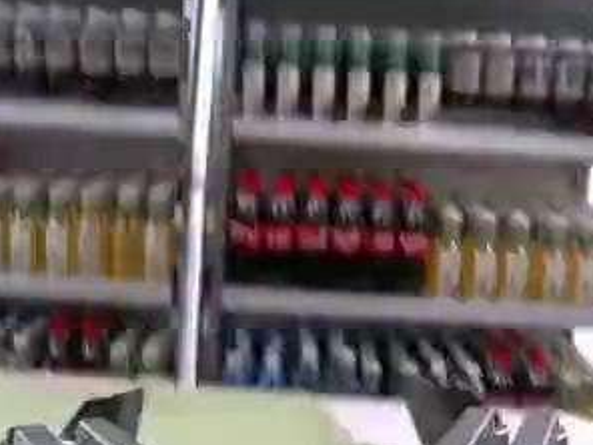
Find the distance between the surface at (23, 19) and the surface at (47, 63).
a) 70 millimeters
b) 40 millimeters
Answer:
a
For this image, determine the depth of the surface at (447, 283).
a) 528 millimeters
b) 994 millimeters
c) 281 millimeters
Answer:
b
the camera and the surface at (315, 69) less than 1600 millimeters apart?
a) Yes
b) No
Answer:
a
